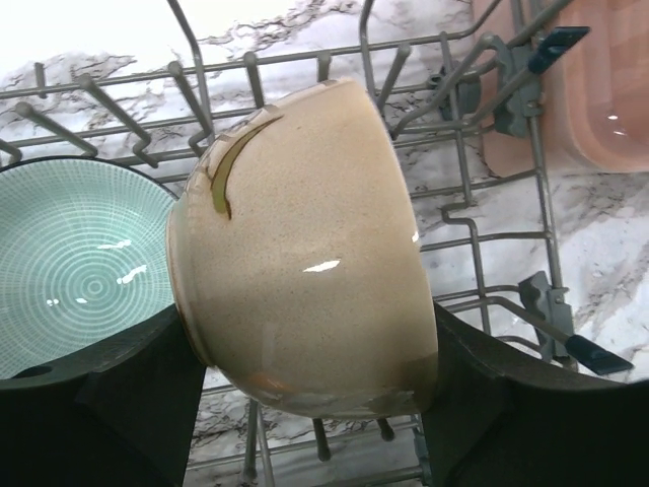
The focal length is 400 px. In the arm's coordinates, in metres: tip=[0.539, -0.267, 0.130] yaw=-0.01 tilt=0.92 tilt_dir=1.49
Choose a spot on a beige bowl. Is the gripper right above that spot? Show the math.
Beige bowl: at (300, 283)
Going straight down, the gripper lands at: (309, 298)
Gap right in the picture ≈ -0.004 m
Gap up in the picture ≈ 0.008 m
Picture right, in the arm's axes = (cos(yaw), sin(yaw)) = (cos(-0.01), sin(-0.01)) = (1.000, -0.010)
Picture up, in the arm's axes = (-sin(yaw), cos(yaw)) = (0.010, 1.000)
Move = gap right × picture right + gap up × picture up = -0.004 × (1.000, -0.010) + 0.008 × (0.010, 1.000) = (-0.004, 0.008) m
Target = tip + move = (0.539, -0.267) + (-0.004, 0.008) = (0.535, -0.259) m
Length of the move = √((-0.004)² + 0.008²) = 0.009 m
Lined up (within 0.02 m)? 0.009 < 0.02, so yes
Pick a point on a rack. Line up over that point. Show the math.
Rack: at (451, 88)
Going straight down, the gripper lands at: (309, 298)
Gap right in the picture ≈ 0.078 m
Gap up in the picture ≈ 0.107 m
Picture right, in the arm's axes = (cos(yaw), sin(yaw)) = (cos(-0.01), sin(-0.01)) = (1.000, -0.010)
Picture up, in the arm's axes = (-sin(yaw), cos(yaw)) = (0.010, 1.000)
Move = gap right × picture right + gap up × picture up = 0.078 × (1.000, -0.010) + 0.107 × (0.010, 1.000) = (0.079, 0.106) m
Target = tip + move = (0.539, -0.267) + (0.079, 0.106) = (0.618, -0.161) m
Length of the move = √(0.079² + 0.106²) = 0.132 m
Lined up before the move (within 0.02 m)? 0.132 ≥ 0.02, so no
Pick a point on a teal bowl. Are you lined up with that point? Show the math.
Teal bowl: at (84, 274)
Going straight down, the gripper lands at: (309, 298)
Gap right in the picture ≈ -0.109 m
Gap up in the picture ≈ 0.009 m
Picture right, in the arm's axes = (cos(yaw), sin(yaw)) = (cos(-0.01), sin(-0.01)) = (1.000, -0.010)
Picture up, in the arm's axes = (-sin(yaw), cos(yaw)) = (0.010, 1.000)
Move = gap right × picture right + gap up × picture up = -0.109 × (1.000, -0.010) + 0.009 × (0.010, 1.000) = (-0.109, 0.010) m
Target = tip + move = (0.539, -0.267) + (-0.109, 0.010) = (0.430, -0.257) m
Length of the move = √((-0.109)² + 0.010²) = 0.109 m
Lined up (within 0.02 m)? 0.109 ≥ 0.02, so no
